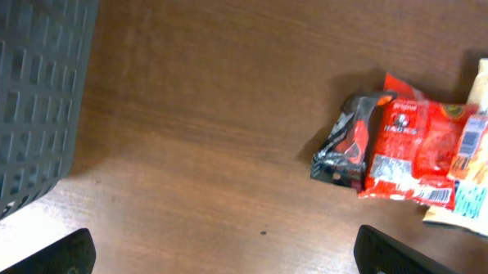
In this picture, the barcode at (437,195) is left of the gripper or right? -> right
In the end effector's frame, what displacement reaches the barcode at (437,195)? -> 0.265 m right, 0.127 m down and 0.200 m forward
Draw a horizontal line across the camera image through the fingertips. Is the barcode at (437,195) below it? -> no
